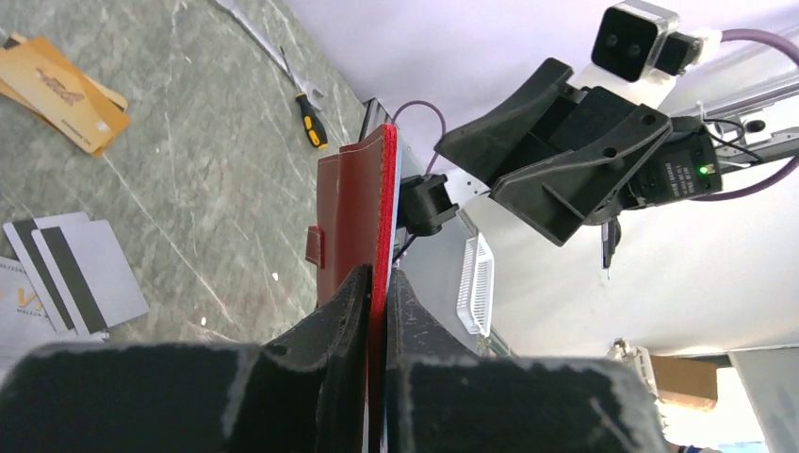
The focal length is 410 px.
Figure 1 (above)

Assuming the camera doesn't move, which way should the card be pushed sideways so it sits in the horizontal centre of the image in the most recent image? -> Right.
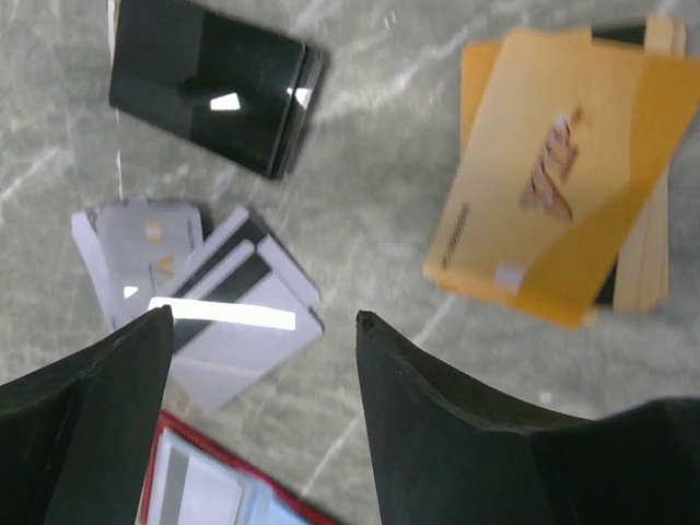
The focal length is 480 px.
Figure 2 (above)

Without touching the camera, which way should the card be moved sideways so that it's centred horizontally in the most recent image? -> Left.
